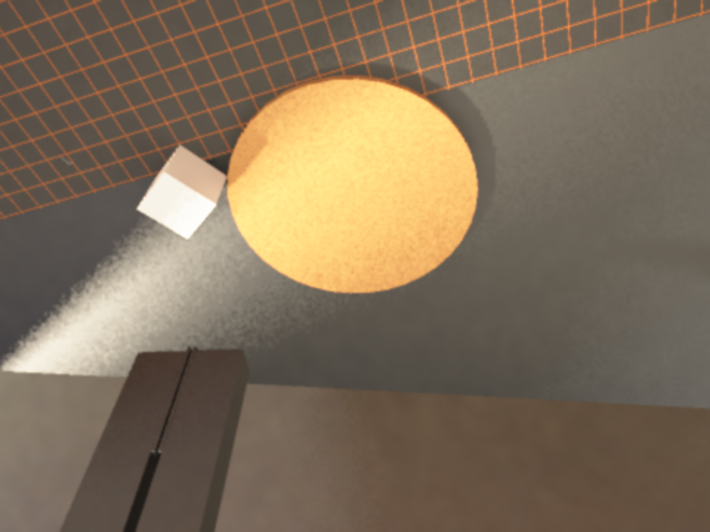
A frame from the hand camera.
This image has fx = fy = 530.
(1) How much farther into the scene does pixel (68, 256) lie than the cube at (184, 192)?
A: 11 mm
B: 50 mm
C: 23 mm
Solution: B
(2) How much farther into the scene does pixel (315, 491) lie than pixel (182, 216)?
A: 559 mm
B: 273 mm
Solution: B
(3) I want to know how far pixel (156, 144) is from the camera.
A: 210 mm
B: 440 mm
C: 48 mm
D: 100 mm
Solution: A
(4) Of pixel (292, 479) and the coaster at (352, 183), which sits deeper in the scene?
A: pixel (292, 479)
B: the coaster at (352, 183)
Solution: A
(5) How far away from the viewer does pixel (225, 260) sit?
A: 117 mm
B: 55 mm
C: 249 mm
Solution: C
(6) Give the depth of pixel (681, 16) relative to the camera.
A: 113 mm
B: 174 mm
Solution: B
